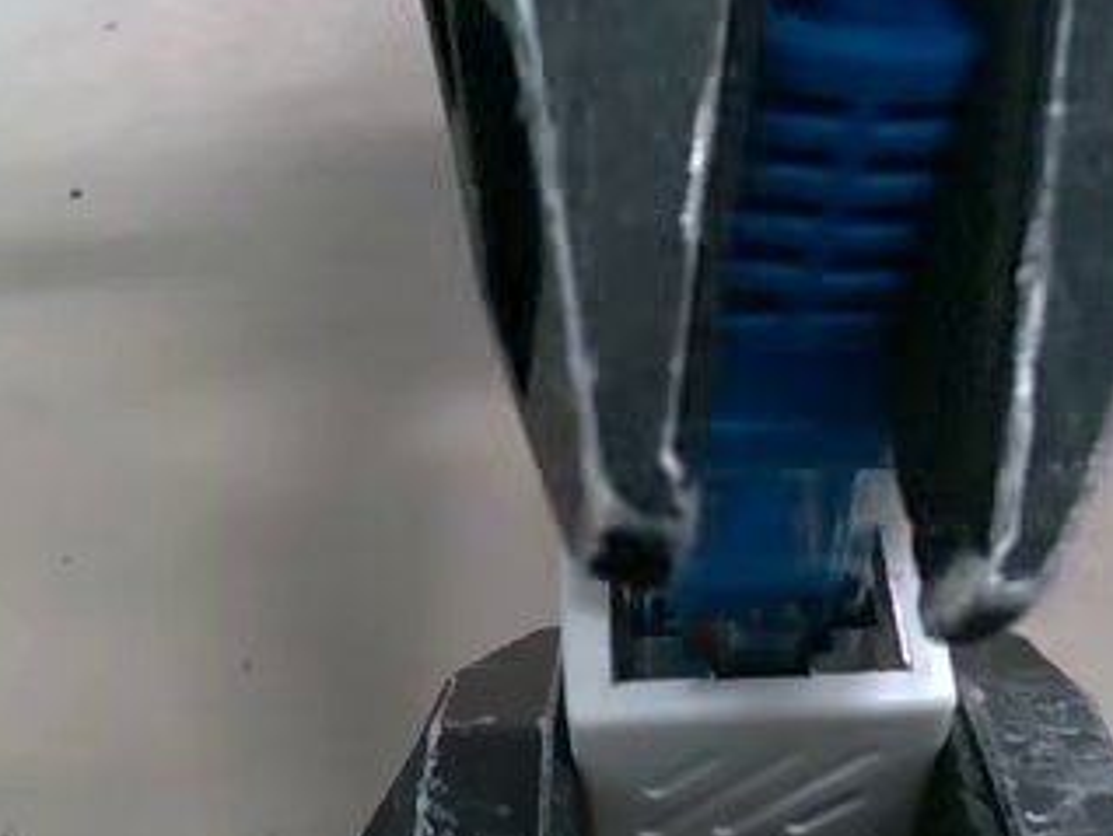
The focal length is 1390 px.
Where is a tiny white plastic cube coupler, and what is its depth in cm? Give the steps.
Location: (750, 806)
Endpoints: (582, 785), (940, 743)
Apparent span = √((940 − 582)² + (785 − 743)²) = 360 px
True span ≈ 2.0 cm
Depth = focal length × true span / apparent span = 1390 × 2.0 / 360 = 7.7 cm
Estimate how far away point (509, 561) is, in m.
0.11
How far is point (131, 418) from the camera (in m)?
0.13
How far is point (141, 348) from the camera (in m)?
0.14
